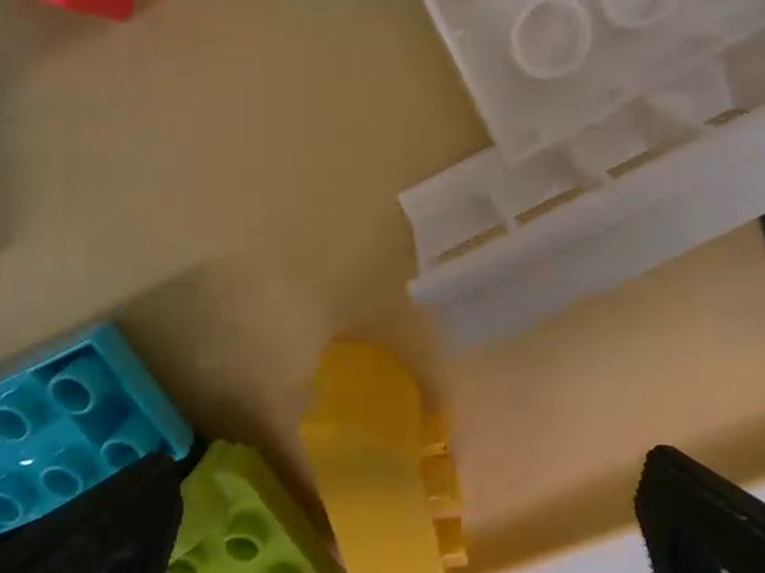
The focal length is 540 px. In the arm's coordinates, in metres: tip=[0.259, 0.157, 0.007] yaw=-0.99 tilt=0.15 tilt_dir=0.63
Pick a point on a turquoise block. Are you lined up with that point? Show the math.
Turquoise block: at (58, 431)
Spot straight below the gripper: (410, 461)
Gap right in the image: about -0.075 m
Gap up in the image: about -0.002 m
Image right, in the arm's axes = (cos(yaw), sin(yaw)) = (cos(-0.99), sin(-0.99)) = (0.549, -0.836)
Image up, in the arm's axes = (-sin(yaw), cos(yaw)) = (0.836, 0.549)
Move = gap right * image right + gap up * image up = -0.075 * (0.549, -0.836) + (-0.002) * (0.836, 0.549) = (-0.043, 0.062) m
Target = tip + move = (0.259, 0.157) + (-0.043, 0.062) = (0.216, 0.219) m
Distance to move = sqrt((-0.043)^2 + 0.062^2) = 0.075 m
Lined up (within 0.02 m)? 0.075 >= 0.02, so no
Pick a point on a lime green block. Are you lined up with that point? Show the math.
Lime green block: at (247, 535)
Spot straight below the gripper: (410, 461)
Gap right in the image: about -0.036 m
Gap up in the image: about -0.028 m
Image right, in the arm's axes = (cos(yaw), sin(yaw)) = (cos(-0.99), sin(-0.99)) = (0.549, -0.836)
Image up, in the arm's axes = (-sin(yaw), cos(yaw)) = (0.836, 0.549)
Move = gap right * image right + gap up * image up = -0.036 * (0.549, -0.836) + (-0.028) * (0.836, 0.549) = (-0.043, 0.015) m
Target = tip + move = (0.259, 0.157) + (-0.043, 0.015) = (0.216, 0.172) m
Distance to move = sqrt((-0.043)^2 + 0.015^2) = 0.046 m
Lined up (within 0.02 m)? 0.046 >= 0.02, so no
